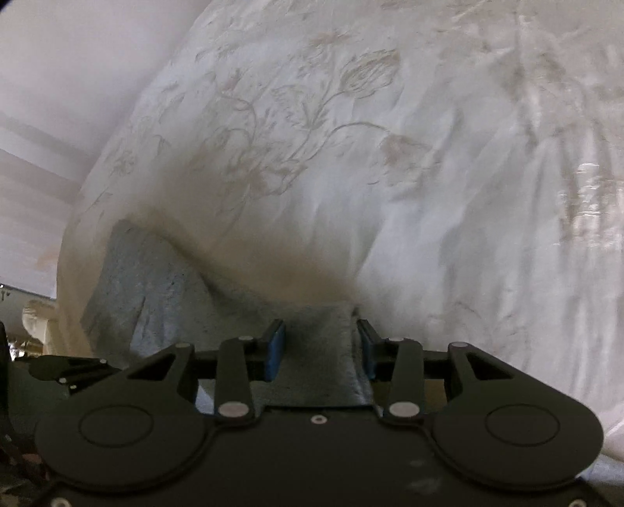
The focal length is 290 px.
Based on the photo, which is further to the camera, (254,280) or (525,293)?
(254,280)

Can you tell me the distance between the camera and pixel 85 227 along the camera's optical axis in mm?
403

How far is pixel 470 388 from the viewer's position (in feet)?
0.203

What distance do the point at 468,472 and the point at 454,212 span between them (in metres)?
0.140

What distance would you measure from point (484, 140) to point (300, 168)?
13.1cm

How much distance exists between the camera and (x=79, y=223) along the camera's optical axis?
428mm

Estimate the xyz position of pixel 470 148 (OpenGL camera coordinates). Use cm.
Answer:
(9.3, 7.1, -15.3)

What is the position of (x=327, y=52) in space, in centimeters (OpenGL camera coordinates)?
(0.8, 20.6, -23.2)

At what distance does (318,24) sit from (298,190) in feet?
0.750

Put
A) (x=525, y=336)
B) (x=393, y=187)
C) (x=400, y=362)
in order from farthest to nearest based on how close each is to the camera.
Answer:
(x=393, y=187), (x=525, y=336), (x=400, y=362)

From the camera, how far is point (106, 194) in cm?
39.0

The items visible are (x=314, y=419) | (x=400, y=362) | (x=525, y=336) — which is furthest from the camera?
(x=525, y=336)

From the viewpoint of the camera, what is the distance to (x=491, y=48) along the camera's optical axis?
0.505 feet

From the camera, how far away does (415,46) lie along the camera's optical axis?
7.38 inches

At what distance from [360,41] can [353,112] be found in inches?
3.83

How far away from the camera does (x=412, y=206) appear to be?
16.3 cm

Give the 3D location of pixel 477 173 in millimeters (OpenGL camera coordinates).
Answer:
(93, 53, -148)

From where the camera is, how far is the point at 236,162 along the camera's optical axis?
0.807ft

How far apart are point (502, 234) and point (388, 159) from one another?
0.282 feet

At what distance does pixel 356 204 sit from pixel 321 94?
4.55 inches

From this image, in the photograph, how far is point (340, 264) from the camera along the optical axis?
17.3cm

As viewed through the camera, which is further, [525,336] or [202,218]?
[202,218]

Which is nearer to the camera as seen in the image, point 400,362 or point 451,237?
point 400,362
